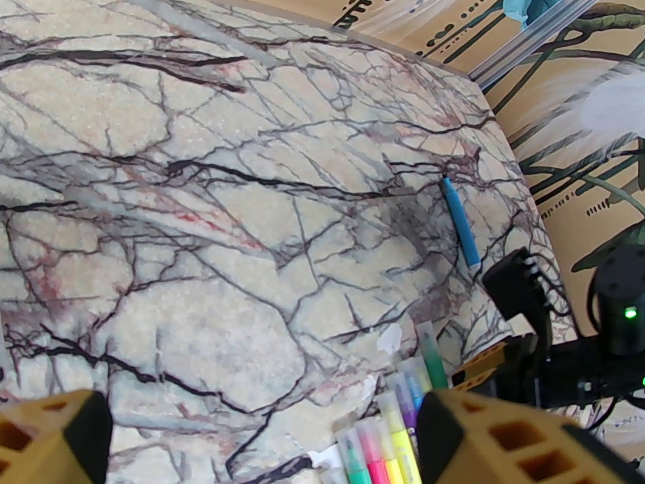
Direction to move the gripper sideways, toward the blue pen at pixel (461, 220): right.
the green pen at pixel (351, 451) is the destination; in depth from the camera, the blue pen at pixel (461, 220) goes closer
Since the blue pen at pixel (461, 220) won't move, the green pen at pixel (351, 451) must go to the right in the image to meet it.
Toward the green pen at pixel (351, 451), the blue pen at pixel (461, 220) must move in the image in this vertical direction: down.
